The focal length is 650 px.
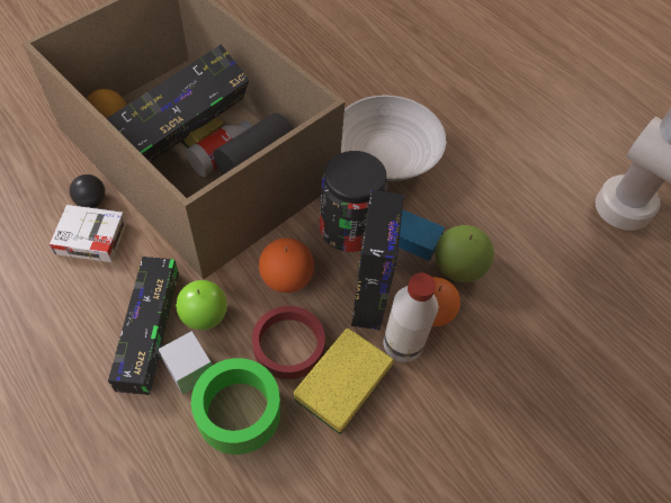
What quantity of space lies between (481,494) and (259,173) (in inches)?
18.55

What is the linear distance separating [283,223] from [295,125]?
0.499ft

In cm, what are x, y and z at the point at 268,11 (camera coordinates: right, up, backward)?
(-12.6, 45.0, -121.5)

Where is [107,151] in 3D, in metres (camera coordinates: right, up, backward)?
(-0.314, 0.138, -0.880)

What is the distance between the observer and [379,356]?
0.818 metres

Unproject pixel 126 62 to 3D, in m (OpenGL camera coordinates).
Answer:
(-0.337, 0.305, -1.034)

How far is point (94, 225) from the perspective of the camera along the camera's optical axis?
0.902m

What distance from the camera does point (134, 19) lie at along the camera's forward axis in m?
0.993

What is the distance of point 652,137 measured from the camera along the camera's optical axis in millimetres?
863

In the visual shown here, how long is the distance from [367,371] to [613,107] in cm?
66.3

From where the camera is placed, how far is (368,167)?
85.2cm

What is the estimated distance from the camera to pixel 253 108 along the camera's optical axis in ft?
3.444

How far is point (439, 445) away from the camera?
78.5 centimetres

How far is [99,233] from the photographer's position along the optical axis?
0.895 meters

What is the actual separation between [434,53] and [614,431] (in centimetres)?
70.5

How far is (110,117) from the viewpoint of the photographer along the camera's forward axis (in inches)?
34.71

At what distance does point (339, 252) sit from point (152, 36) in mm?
474
